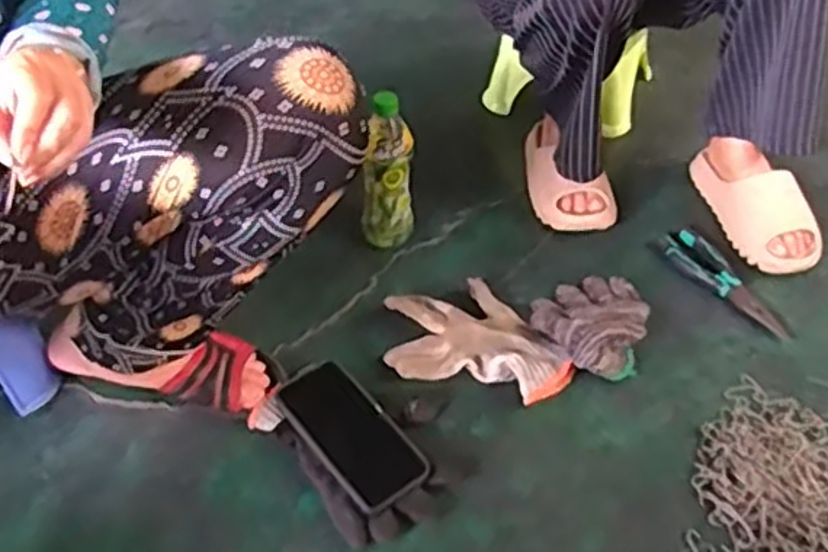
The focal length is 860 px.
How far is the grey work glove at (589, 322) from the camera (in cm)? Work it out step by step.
Opposite edges: (529, 318), (648, 318)
Physical size: about 13.7 cm
Apparent size = 648 - 529 = 119 px
Depth = focal length * physical size / apparent size = 860 * 13.7 / 119 = 99.0 cm
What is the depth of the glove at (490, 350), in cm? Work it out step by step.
Opposite edges: (384, 306), (559, 345)
Physical size: about 19.9 cm
Apparent size = sqrt((559 - 384)^2 + (345 - 306)^2) = 179 px
Depth = focal length * physical size / apparent size = 860 * 19.9 / 179 = 95.6 cm
